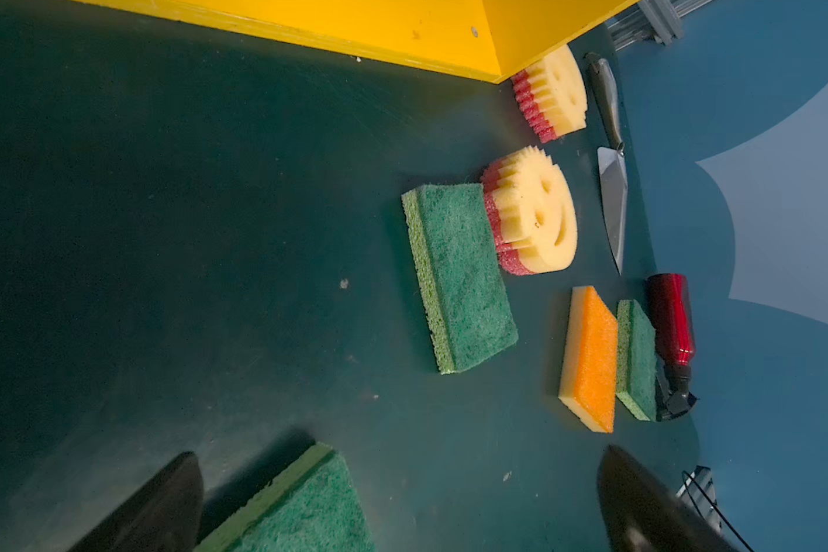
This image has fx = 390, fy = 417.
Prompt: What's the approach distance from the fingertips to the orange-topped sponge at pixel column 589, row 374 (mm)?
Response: 212 millimetres

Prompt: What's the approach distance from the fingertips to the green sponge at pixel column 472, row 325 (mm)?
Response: 148 millimetres

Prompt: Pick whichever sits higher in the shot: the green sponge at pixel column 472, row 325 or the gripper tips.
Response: the green sponge at pixel column 472, row 325

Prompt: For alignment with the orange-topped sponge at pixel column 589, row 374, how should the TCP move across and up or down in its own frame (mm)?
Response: 181 millimetres right, 178 millimetres down

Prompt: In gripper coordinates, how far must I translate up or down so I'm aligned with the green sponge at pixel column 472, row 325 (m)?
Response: 0.075 metres down

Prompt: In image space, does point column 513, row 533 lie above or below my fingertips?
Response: below

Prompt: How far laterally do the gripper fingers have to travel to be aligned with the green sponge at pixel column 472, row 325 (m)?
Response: 0.052 metres right

